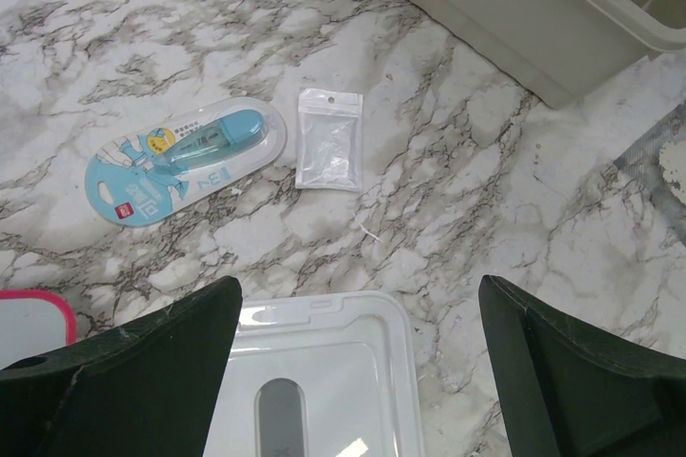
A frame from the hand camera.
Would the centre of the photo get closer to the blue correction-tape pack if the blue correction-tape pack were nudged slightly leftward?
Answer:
no
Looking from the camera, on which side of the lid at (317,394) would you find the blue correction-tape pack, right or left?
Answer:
left
